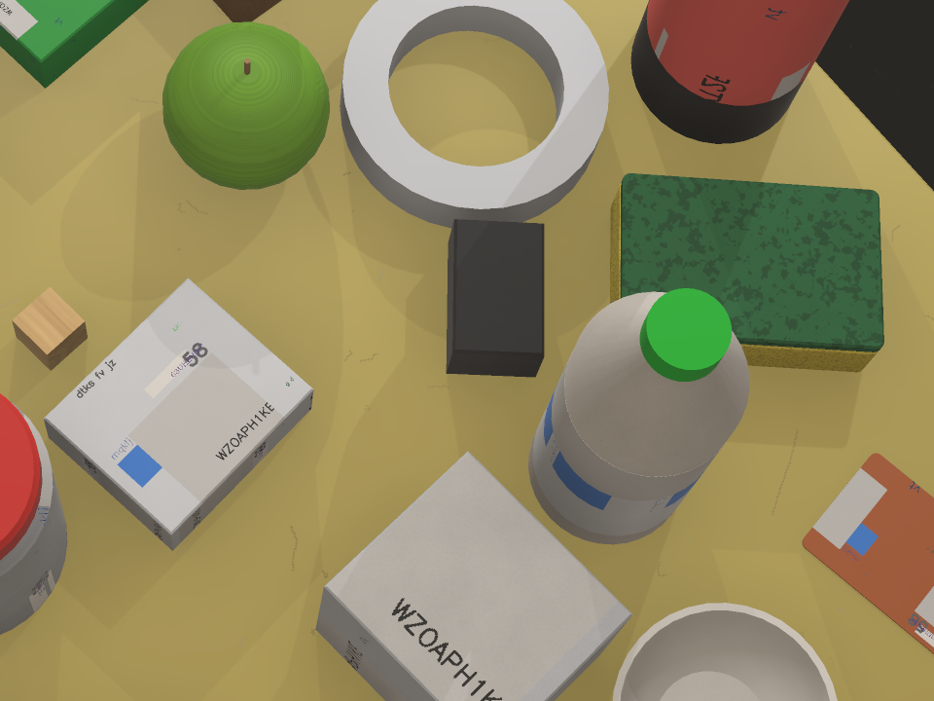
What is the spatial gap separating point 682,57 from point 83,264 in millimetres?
266

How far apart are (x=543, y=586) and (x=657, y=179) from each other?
0.656ft

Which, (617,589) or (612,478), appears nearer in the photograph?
(612,478)

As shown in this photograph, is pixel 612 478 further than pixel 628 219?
No

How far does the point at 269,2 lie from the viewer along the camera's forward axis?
0.98 m

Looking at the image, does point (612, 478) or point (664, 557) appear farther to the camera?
point (664, 557)

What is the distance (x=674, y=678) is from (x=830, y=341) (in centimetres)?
15.4

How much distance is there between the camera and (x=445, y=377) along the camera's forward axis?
940mm

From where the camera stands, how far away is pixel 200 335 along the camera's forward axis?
90.5 cm

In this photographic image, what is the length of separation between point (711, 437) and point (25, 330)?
28.7 centimetres

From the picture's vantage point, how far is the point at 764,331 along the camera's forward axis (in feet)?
3.04

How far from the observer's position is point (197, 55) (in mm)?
912

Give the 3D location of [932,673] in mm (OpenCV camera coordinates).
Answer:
(192, 133, 920)

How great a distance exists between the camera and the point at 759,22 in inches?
34.65

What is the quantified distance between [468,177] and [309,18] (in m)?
0.11

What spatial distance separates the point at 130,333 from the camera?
931 millimetres

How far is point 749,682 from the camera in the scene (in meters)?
0.91

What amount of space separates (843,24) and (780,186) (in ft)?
2.40

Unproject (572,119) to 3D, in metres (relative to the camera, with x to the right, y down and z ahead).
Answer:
(0.045, -0.099, 0.958)

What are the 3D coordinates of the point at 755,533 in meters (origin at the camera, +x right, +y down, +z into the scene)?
(0.120, 0.076, 0.932)

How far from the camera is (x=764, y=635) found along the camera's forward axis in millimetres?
894
